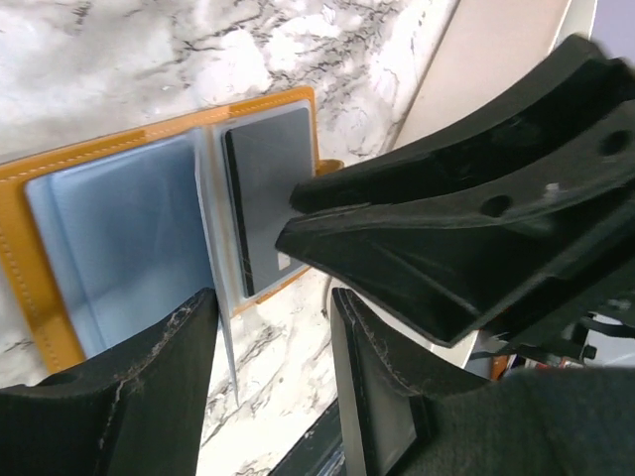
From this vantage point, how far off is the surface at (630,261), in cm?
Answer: 12.8 cm
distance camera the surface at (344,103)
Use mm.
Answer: 256 mm
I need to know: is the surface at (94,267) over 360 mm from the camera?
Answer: no
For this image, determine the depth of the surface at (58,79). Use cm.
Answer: 13.0 cm
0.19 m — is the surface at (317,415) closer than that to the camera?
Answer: no
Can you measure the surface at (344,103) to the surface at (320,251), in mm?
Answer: 124 mm
